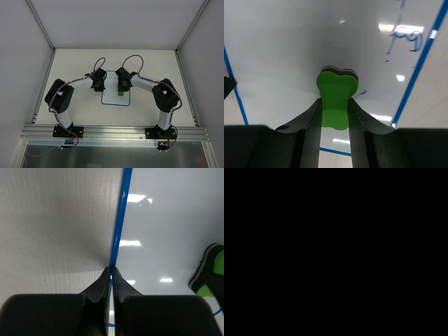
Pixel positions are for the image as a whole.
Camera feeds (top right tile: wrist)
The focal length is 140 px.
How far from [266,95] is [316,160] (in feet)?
0.390

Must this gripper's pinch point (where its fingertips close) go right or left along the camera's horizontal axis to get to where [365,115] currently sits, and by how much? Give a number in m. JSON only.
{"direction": "right", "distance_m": 0.022}

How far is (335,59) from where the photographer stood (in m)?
0.139

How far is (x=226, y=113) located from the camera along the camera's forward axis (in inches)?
8.23

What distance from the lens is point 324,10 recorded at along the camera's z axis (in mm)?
119

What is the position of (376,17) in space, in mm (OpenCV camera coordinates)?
(34, -58, 116)

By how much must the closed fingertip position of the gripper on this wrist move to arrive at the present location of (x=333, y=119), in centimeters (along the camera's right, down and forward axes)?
(-0.2, 1.9, 0.1)

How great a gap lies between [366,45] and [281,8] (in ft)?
0.280

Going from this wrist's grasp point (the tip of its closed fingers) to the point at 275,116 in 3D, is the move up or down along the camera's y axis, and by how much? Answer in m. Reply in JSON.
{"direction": "down", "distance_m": 0.026}

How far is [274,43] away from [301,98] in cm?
7.0

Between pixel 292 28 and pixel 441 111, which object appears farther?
pixel 441 111

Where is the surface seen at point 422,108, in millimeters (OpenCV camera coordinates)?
(98, 25, 154)

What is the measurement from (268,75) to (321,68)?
2.63 inches

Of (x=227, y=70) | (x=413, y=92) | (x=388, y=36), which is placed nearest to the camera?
(x=388, y=36)

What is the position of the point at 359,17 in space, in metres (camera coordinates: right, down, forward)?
(0.020, -0.059, 0.117)

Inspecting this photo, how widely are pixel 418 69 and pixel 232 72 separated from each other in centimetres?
21.3

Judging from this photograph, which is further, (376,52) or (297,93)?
(297,93)

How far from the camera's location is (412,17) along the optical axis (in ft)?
0.366

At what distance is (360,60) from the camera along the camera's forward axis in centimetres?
13.5

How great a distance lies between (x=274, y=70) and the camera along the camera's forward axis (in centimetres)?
15.7

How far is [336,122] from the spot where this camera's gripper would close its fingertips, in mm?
23

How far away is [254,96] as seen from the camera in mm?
182

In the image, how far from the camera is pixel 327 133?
19.5 centimetres

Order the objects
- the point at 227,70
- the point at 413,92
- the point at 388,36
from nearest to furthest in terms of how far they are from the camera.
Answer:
the point at 388,36 < the point at 413,92 < the point at 227,70

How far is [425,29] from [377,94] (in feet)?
0.245

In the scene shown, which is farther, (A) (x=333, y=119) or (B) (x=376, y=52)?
(A) (x=333, y=119)

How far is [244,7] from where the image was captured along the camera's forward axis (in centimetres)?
12.8
